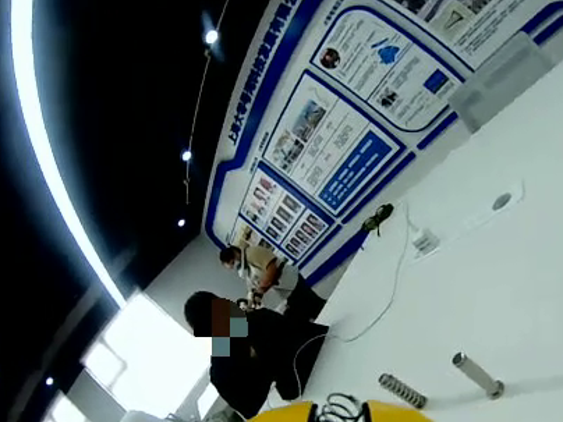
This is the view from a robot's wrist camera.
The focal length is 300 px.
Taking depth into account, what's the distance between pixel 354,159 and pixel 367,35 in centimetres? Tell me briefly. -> Estimated: 113 centimeters.
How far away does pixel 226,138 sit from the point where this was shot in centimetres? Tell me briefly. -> It's roughly 341 centimeters from the lens.
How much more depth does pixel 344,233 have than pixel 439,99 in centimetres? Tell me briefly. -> My estimate is 138 centimeters.
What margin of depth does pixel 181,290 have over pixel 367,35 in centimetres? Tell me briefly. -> By about 278 centimeters.
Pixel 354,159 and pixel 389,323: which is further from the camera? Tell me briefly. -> My answer is pixel 354,159.
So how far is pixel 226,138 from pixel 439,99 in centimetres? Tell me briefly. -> Around 238 centimeters.
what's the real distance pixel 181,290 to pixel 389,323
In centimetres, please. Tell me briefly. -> Around 471 centimeters.
